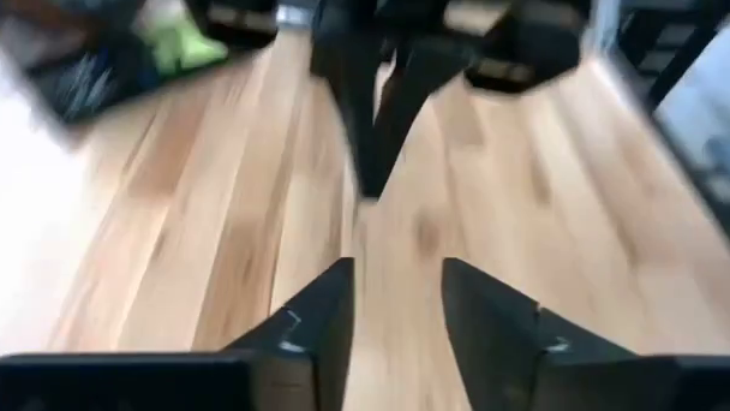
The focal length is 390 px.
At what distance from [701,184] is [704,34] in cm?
38.9

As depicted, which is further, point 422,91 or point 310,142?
point 310,142

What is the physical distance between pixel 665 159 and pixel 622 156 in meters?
0.04

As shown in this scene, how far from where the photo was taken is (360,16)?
0.18 metres

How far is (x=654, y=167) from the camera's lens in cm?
36.6

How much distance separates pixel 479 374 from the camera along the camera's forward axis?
80 mm

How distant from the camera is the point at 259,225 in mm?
298

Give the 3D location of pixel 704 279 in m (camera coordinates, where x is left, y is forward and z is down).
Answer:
(-0.260, 0.291, 0.057)

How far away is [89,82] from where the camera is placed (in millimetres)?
354

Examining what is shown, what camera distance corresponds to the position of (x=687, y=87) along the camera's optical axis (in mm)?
2050

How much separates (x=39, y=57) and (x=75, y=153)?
10.7 centimetres

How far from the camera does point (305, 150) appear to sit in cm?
35.1

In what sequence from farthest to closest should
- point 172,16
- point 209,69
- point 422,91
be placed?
point 172,16 > point 209,69 > point 422,91

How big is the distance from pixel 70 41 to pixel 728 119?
260.3 centimetres

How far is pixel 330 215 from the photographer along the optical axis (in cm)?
30.8

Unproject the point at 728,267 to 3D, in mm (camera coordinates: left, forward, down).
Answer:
(-287, 299, 49)

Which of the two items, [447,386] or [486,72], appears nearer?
[486,72]

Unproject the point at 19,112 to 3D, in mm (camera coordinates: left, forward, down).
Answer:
(317, 359, -86)

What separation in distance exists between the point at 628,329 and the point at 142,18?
1.915 ft

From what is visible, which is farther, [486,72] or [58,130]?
[58,130]

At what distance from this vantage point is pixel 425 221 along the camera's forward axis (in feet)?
1.02

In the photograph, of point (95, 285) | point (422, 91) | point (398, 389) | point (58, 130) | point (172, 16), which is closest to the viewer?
point (422, 91)

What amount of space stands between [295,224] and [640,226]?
28.5 centimetres
